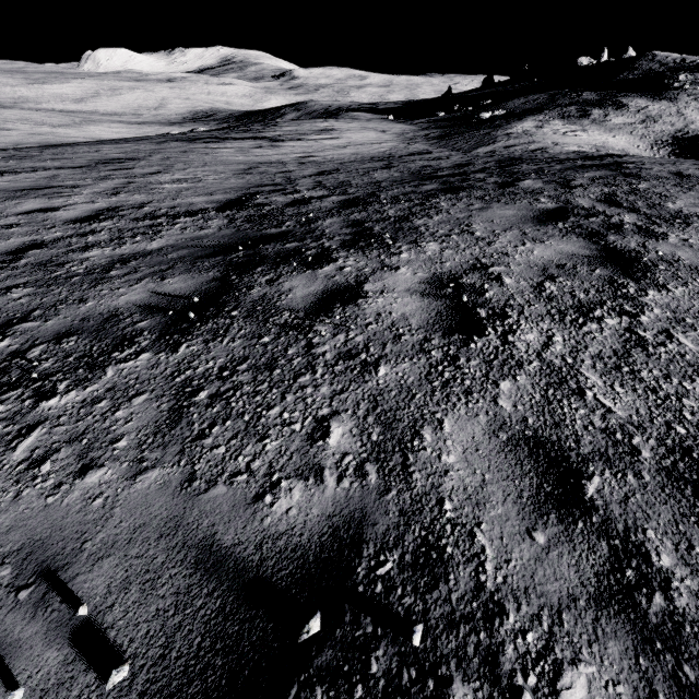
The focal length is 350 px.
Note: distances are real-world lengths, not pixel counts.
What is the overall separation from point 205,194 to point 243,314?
5.17 m

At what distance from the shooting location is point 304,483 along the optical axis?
1590mm

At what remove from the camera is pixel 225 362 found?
7.64 ft

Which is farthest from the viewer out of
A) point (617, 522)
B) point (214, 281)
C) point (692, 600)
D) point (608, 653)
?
point (214, 281)

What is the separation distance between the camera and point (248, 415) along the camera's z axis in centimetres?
193

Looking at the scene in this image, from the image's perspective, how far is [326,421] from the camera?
1.88 metres

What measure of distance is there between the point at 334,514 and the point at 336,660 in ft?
1.53

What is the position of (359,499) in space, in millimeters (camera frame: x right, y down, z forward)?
(45, 654, 1521)

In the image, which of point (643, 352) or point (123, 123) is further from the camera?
point (123, 123)

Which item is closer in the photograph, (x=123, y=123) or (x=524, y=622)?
(x=524, y=622)

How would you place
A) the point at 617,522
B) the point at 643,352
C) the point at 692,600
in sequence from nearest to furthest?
the point at 692,600 → the point at 617,522 → the point at 643,352

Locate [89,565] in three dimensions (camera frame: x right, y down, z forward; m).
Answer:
(-1.00, 0.83, 1.34)

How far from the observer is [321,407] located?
1960mm

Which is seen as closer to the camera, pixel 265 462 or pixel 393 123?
pixel 265 462

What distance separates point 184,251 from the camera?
13.7 feet

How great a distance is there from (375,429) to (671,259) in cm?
395

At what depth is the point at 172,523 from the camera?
1.46m

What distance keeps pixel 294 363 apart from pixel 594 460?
5.59 ft

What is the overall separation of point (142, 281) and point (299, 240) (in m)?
1.80

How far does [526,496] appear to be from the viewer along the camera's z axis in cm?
152

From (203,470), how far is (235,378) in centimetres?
66

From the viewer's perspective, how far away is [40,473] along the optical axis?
5.53ft

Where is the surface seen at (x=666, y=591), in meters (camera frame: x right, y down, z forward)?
(1.11, 0.85, 1.23)
